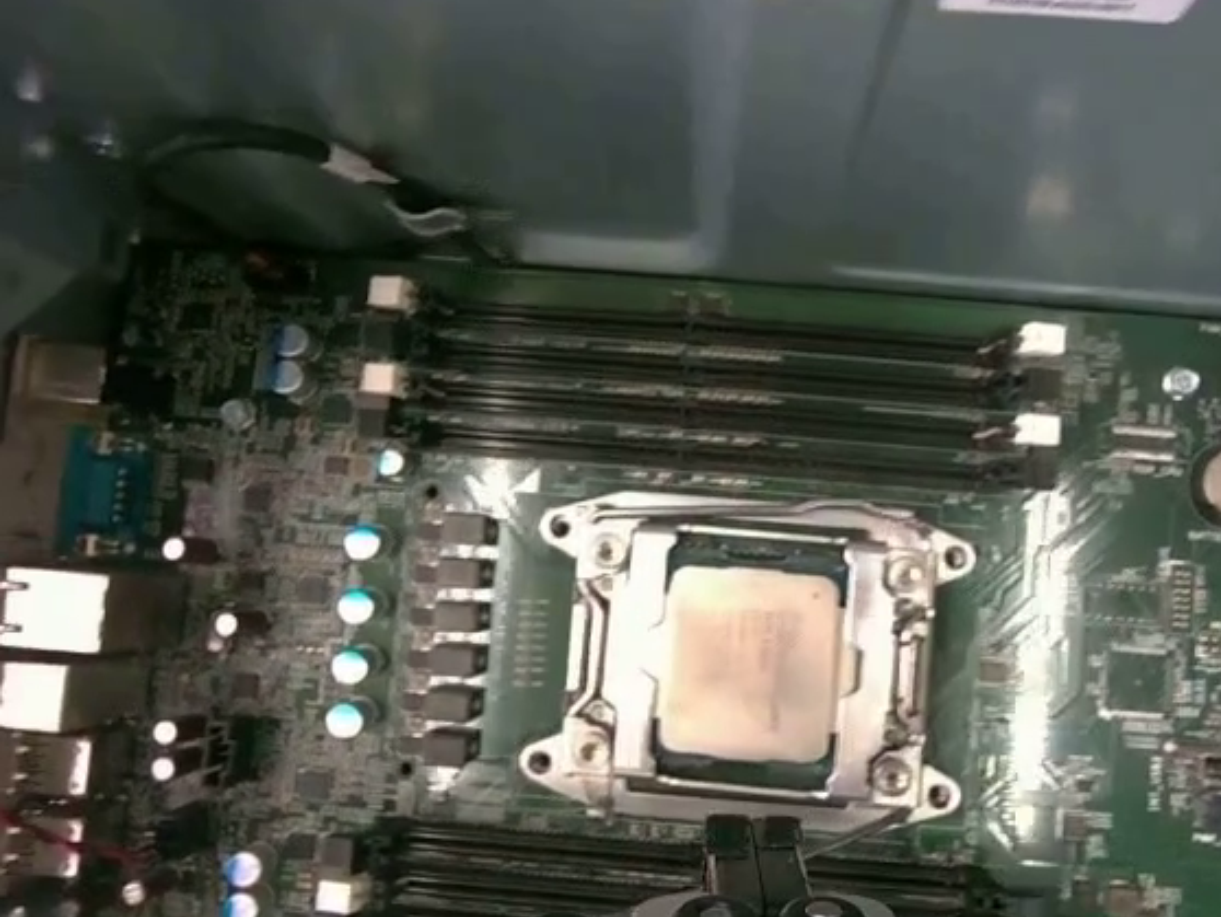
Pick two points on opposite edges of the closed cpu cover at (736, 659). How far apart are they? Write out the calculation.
True size ≈ 8.3 cm
Edges: (570, 644), (929, 678)
Apparent size = √((929 − 570)² + (678 − 644)²) = 361 px
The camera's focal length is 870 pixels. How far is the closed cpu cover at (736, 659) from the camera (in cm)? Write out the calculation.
Depth = focal length × true size / apparent size = 870 × 8.3 / 361 = 20.0 cm
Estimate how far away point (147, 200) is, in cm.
17.0
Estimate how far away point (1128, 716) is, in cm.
20.4
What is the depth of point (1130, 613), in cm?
20.5
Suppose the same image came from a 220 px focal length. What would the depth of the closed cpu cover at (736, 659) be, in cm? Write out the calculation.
Depth = focal length × true size / apparent size = 220 × 8.3 / 361 = 5.1 cm
